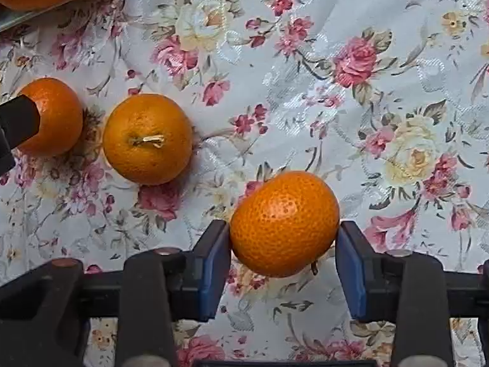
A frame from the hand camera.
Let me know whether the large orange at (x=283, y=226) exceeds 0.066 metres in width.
no

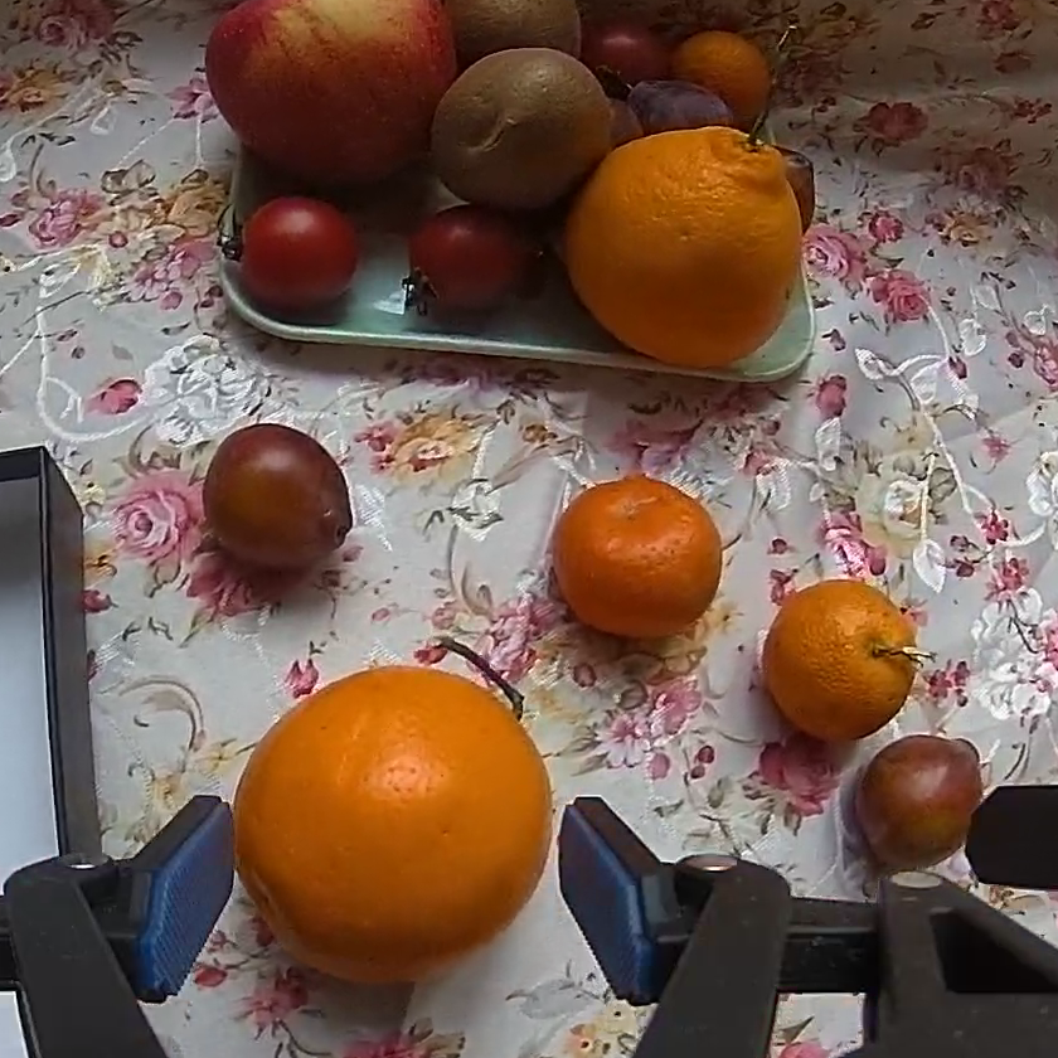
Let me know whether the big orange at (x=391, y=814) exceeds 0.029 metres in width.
yes

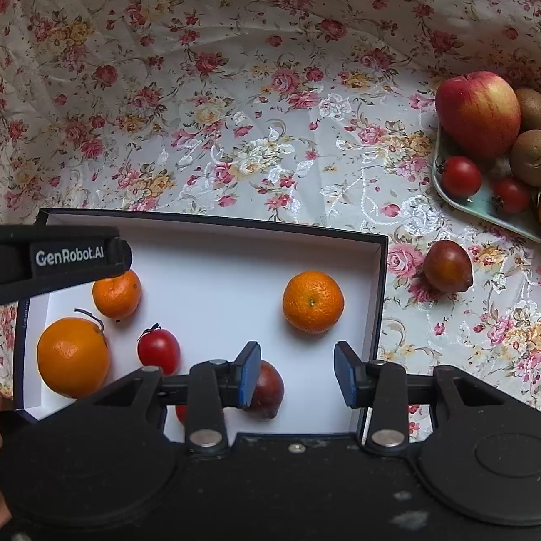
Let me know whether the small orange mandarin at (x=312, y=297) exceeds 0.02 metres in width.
yes

